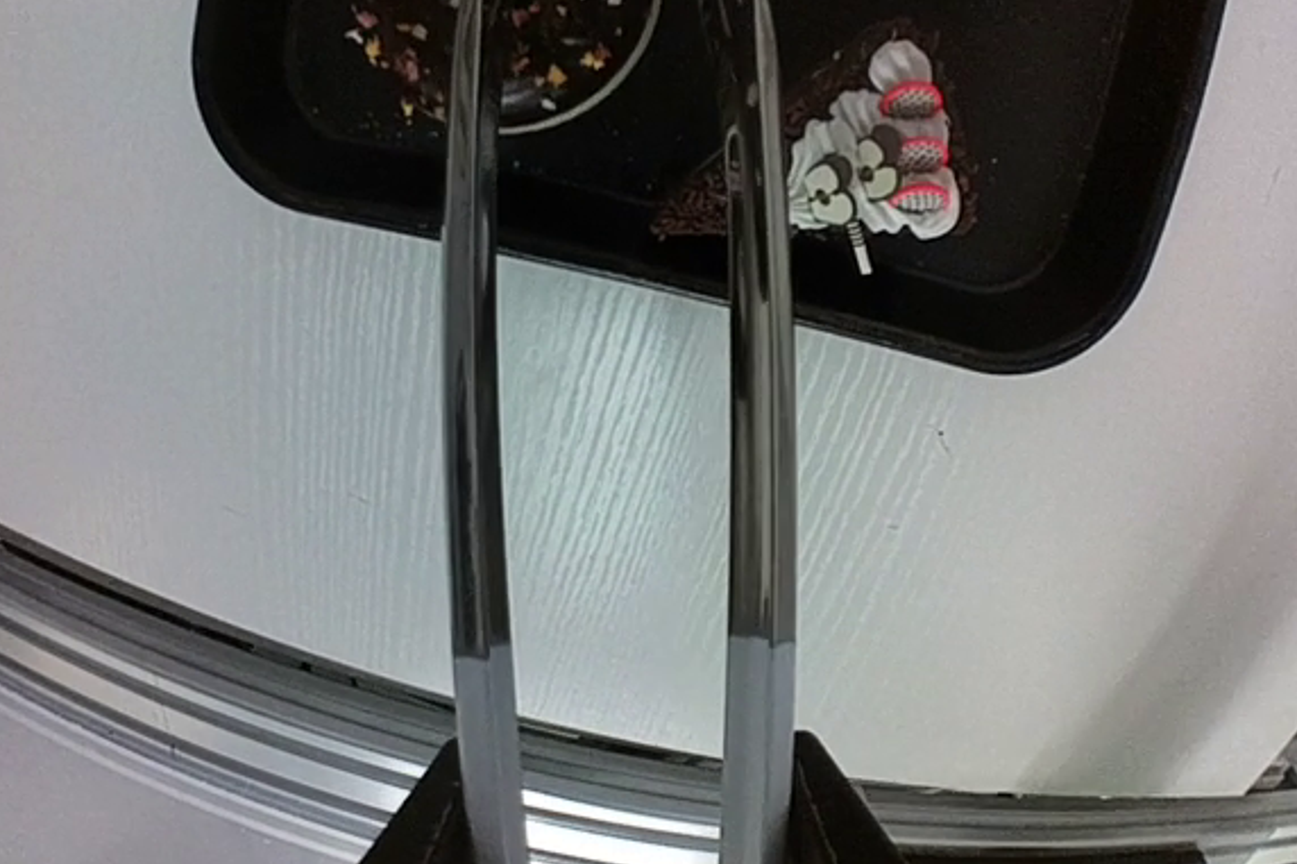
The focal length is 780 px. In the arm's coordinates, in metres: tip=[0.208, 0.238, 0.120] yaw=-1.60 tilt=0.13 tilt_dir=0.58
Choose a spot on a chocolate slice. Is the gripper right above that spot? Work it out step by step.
Chocolate slice: at (846, 162)
Spot straight below the gripper: (663, 407)
Gap right in the image ≈ 0.037 m
Gap up in the image ≈ 0.070 m
Image right, in the arm's axes = (cos(yaw), sin(yaw)) = (cos(-1.60), sin(-1.60)) = (-0.029, -1.000)
Image up, in the arm's axes = (-sin(yaw), cos(yaw)) = (1.000, -0.029)
Move = gap right * image right + gap up * image up = 0.037 * (-0.029, -1.000) + 0.070 * (1.000, -0.029) = (0.069, -0.039) m
Goal = tip + move = (0.208, 0.238) + (0.069, -0.039) = (0.277, 0.199) m
Length of the move = sqrt(0.069^2 + (-0.039)^2) = 0.079 m
Lined up (within 0.02 m)? 0.079 >= 0.02, so no
